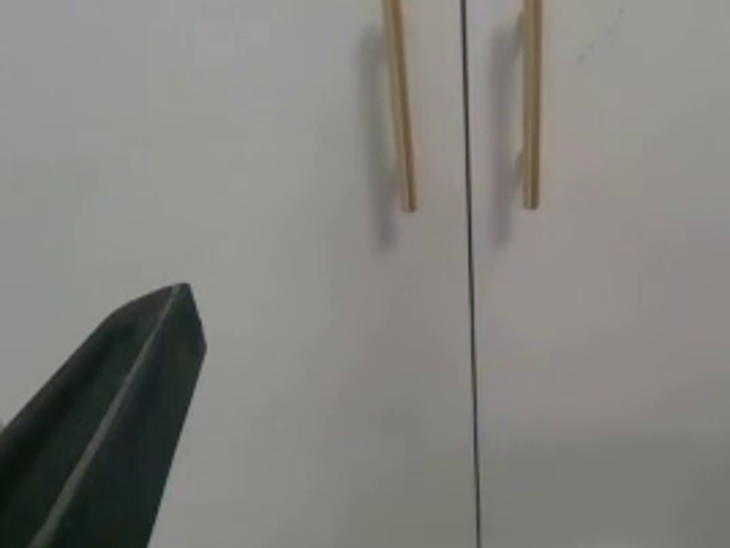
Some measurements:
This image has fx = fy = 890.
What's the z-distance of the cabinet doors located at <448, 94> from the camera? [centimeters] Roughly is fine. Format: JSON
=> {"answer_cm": 57}
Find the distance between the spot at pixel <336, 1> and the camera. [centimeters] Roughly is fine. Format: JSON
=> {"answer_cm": 55}
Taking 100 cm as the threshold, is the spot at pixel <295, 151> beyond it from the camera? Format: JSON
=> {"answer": false}
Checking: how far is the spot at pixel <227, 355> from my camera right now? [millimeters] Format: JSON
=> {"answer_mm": 721}
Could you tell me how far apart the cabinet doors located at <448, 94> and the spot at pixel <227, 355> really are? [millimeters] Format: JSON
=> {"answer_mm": 283}
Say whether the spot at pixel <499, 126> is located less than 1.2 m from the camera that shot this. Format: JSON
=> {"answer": true}
